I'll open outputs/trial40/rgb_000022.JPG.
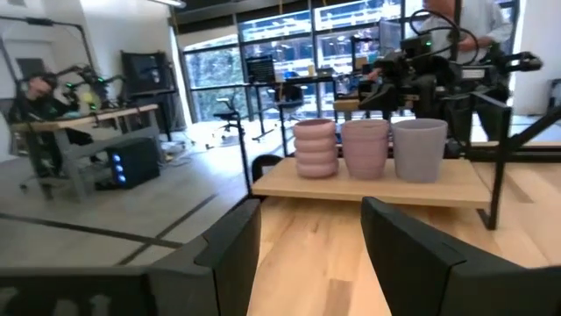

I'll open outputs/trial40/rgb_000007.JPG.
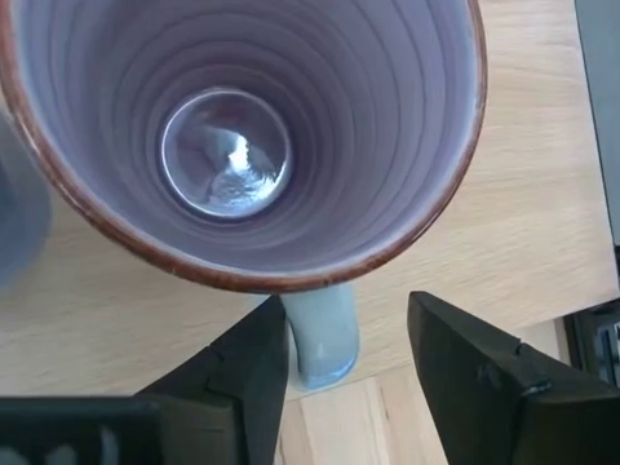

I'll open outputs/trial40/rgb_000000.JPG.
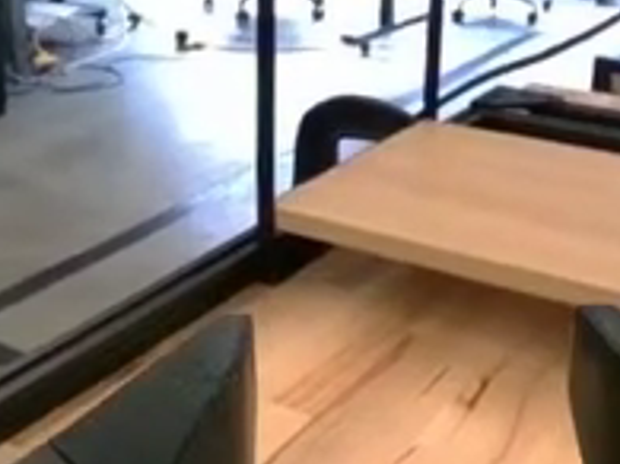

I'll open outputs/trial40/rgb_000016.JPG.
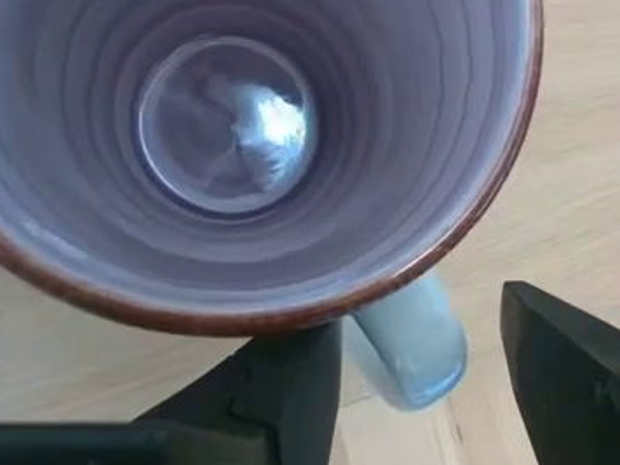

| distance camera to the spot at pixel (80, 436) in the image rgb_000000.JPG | 0.08 metres. |
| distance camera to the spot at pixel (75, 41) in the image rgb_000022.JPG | 3.77 metres. |
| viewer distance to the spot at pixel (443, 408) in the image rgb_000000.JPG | 0.46 metres. |
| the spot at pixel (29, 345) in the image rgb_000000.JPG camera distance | 2.10 metres. |
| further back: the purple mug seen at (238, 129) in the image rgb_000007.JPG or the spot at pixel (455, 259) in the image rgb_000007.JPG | The spot at pixel (455, 259) in the image rgb_000007.JPG. |
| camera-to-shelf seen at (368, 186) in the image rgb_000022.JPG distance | 0.50 metres. |
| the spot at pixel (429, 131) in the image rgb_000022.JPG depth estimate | 0.45 metres. |
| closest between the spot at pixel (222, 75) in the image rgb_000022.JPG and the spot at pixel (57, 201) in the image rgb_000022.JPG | The spot at pixel (57, 201) in the image rgb_000022.JPG. |
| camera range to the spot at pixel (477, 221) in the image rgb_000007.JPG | 0.20 metres. |
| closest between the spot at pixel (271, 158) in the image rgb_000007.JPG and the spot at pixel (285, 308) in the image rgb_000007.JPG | The spot at pixel (285, 308) in the image rgb_000007.JPG. |
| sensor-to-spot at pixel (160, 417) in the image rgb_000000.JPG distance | 0.08 metres. |
